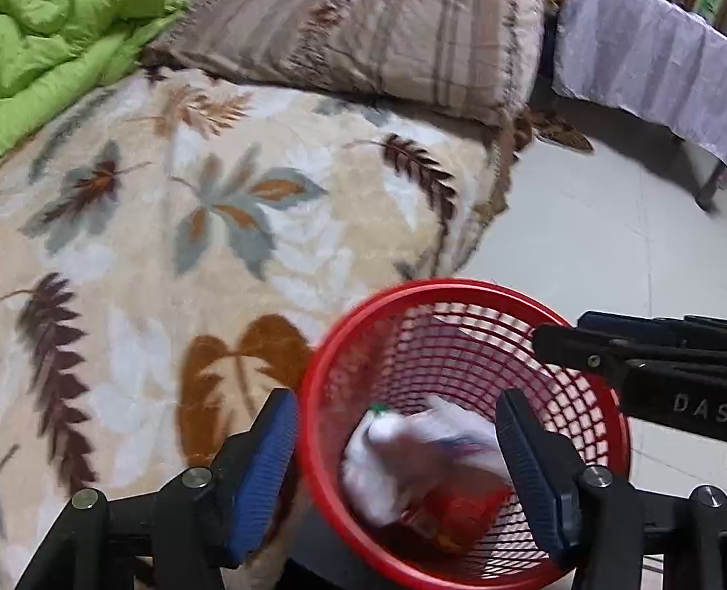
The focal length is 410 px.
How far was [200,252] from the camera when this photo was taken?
280 millimetres

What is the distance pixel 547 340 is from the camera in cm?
17.5

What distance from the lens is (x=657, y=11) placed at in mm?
967

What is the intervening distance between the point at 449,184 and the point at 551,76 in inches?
58.12

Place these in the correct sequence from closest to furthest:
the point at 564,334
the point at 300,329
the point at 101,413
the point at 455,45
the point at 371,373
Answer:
the point at 564,334 → the point at 101,413 → the point at 300,329 → the point at 371,373 → the point at 455,45

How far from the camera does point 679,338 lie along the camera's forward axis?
0.524ft

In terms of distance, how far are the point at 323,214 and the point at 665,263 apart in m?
1.228

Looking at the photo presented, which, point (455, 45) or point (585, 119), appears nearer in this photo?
point (455, 45)

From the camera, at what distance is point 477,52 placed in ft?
1.286

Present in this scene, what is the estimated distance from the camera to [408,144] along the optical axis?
0.409 metres

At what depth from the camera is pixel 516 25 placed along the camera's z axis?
38.2cm

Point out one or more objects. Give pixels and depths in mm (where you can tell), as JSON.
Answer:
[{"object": "cloth-covered table", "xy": [666, 69], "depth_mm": 1109}, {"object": "bed", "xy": [136, 221], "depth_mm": 298}, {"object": "red mesh basket", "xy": [335, 354]}]

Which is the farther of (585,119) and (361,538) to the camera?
(585,119)

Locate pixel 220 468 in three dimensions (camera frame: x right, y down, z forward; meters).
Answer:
(-0.034, 0.040, 0.084)

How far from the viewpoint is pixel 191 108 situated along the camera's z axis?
40.1cm

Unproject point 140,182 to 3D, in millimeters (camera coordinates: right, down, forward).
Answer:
(-217, -107, 340)

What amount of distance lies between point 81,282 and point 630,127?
2.375 metres

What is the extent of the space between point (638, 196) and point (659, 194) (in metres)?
0.177
